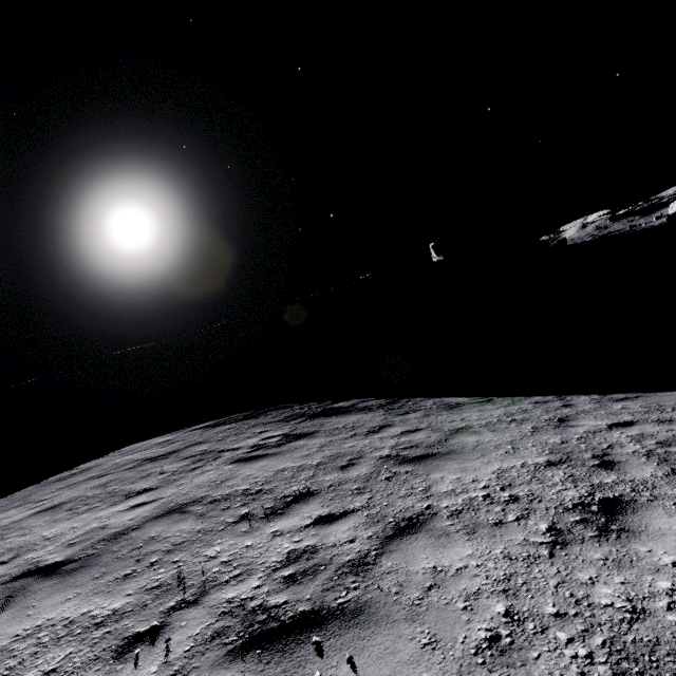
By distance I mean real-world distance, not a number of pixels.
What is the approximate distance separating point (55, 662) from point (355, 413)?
910cm

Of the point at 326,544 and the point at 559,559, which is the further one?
the point at 326,544

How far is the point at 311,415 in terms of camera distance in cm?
1238

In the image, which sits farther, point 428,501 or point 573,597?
point 428,501

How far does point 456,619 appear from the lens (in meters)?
2.59

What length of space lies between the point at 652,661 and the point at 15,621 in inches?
223

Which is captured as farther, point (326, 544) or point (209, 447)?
point (209, 447)

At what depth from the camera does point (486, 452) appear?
20.5 ft

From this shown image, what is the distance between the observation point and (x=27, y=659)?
3.00 meters

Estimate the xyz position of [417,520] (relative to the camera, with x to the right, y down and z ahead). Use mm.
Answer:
(994, 2272, 4215)

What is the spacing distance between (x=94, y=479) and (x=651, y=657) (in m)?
12.6

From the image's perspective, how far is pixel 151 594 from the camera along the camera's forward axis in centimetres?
366

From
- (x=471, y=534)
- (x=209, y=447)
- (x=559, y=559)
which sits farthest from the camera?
(x=209, y=447)

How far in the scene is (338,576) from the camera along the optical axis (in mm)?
3385

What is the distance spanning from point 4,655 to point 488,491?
17.8ft

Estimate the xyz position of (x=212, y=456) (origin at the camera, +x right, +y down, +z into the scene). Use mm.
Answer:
(-3414, 3241, 9219)

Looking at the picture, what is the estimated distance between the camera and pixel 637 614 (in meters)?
2.37

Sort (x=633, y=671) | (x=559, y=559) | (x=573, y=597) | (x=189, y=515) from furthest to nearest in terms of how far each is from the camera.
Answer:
(x=189, y=515)
(x=559, y=559)
(x=573, y=597)
(x=633, y=671)

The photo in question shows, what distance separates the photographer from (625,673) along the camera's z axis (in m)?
1.99

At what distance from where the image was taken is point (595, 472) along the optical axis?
469 cm

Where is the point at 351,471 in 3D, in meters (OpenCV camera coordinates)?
(0.25, 2.52, 6.38)

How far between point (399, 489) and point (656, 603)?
3167 millimetres

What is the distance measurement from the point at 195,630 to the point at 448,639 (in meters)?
2.16
